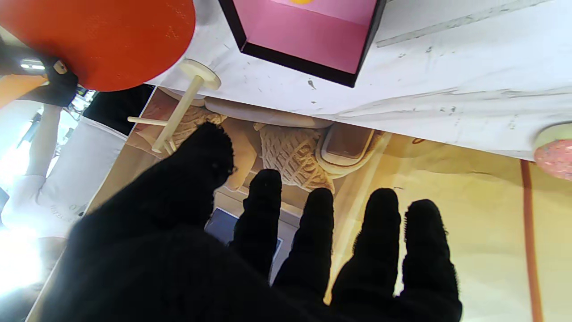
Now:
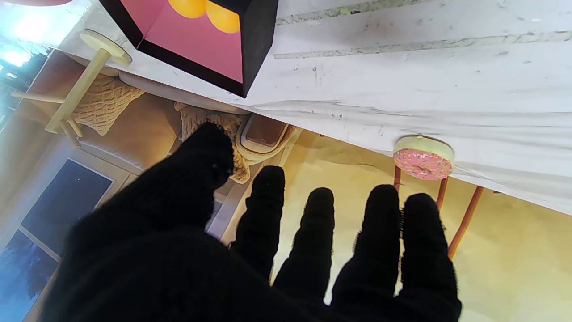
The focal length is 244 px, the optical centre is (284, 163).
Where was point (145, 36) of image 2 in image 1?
[249, 39]
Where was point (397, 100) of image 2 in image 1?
[552, 72]
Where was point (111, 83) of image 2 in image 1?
[199, 112]
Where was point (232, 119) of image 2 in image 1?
[310, 133]
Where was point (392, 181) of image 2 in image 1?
[520, 192]
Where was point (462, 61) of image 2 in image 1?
out of view
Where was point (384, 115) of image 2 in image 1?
[525, 98]
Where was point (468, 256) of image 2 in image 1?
out of view
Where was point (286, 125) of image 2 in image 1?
[371, 133]
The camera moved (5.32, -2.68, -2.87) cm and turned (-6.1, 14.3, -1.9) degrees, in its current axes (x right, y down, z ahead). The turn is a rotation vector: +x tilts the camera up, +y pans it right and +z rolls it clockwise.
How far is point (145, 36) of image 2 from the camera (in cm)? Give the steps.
In image 1: (249, 39)
Lens distortion: small
Without the rotation = (249, 39) rotated by (6.1, -14.3, 1.9) degrees = (184, -9)
Disparity in y = -9 - 36 = -45 px
Pixels from centre = -9 - 163 = -172 px
Depth = (focal length * move down - pixels from centre * move ahead) / disparity = (244 * (-2.68) - (-172) * (-2.87)) / (-45) = (-653.92 - 493.64) / (-45) = -1147.56 / (-45) = 25.5 cm
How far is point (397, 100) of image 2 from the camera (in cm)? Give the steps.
In image 1: (552, 72)
Lens distortion: too large to triangulate
Depth by eye: about 29.4 cm
